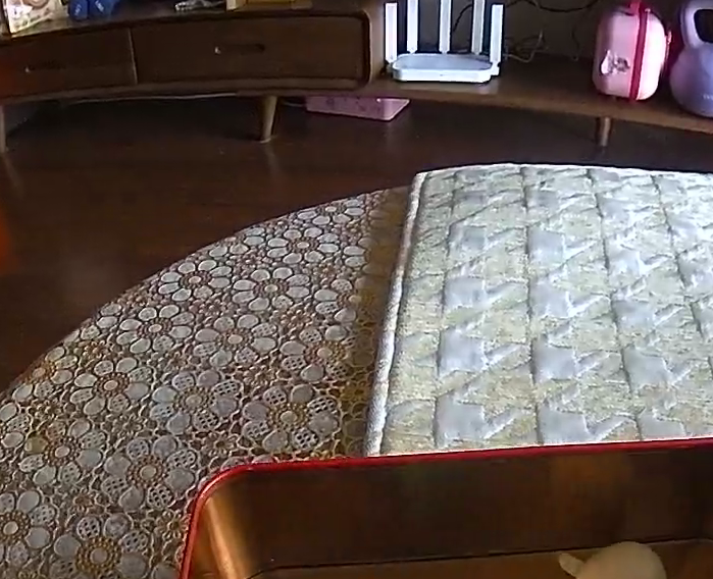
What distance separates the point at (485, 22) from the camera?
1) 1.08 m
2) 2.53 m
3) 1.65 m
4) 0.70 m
3)
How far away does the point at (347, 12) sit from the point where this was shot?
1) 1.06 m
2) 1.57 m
2)
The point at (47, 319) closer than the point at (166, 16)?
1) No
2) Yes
2)
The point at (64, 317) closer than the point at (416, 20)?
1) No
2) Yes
2)
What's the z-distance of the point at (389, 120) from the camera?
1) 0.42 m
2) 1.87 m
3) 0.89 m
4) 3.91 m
2)
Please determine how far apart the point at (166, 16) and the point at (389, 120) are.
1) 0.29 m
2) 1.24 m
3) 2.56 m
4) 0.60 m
4)
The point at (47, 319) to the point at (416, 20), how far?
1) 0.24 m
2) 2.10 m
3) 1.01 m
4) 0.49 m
3)
